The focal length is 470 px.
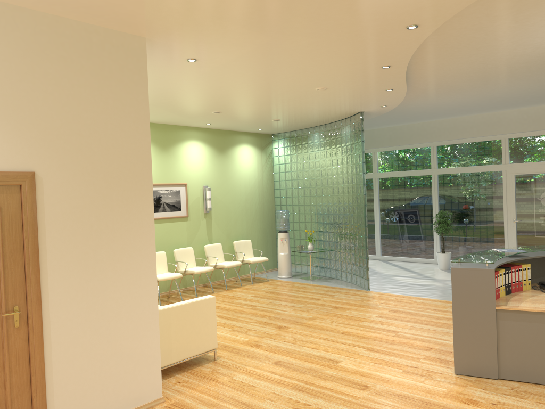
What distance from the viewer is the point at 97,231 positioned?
12.9ft

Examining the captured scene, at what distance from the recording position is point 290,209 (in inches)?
445

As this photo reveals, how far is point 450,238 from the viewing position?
1142 centimetres

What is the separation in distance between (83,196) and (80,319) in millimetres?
994

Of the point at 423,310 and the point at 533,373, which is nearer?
the point at 533,373

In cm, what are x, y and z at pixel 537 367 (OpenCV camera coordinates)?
(248, 153, 441)

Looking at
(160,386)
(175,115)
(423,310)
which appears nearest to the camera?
(160,386)

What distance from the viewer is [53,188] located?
3.67 metres

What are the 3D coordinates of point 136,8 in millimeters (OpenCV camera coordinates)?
(-1049, -1509, 3641)

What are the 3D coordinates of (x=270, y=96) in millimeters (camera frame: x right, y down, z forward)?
(-28, -1624, 7114)

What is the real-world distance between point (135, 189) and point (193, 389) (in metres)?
2.04

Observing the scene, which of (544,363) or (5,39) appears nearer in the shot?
(5,39)

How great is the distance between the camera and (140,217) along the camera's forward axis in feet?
13.9

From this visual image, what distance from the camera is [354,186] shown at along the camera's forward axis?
30.5ft

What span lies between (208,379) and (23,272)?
2217 millimetres

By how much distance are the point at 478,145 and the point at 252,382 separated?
8.50 meters

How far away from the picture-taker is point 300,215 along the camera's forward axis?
36.3 feet

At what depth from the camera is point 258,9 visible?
12.3 ft

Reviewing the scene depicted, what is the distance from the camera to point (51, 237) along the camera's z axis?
366 centimetres

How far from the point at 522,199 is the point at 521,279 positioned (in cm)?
590

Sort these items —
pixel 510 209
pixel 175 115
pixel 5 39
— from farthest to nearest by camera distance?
pixel 510 209 > pixel 175 115 > pixel 5 39

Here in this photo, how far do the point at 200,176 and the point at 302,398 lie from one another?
6.36m
